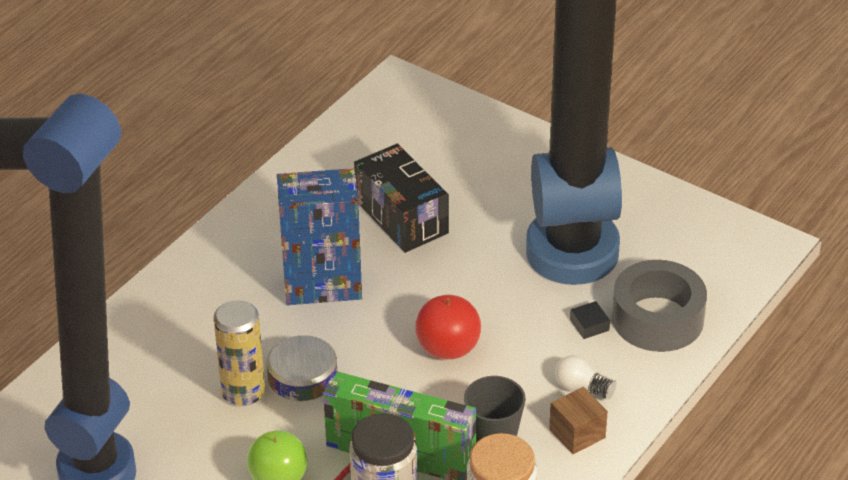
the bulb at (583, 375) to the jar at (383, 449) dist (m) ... 0.31
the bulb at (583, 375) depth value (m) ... 2.51
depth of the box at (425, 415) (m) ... 2.38
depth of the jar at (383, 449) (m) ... 2.32
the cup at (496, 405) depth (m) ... 2.47
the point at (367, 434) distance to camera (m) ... 2.34
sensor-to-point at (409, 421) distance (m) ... 2.39
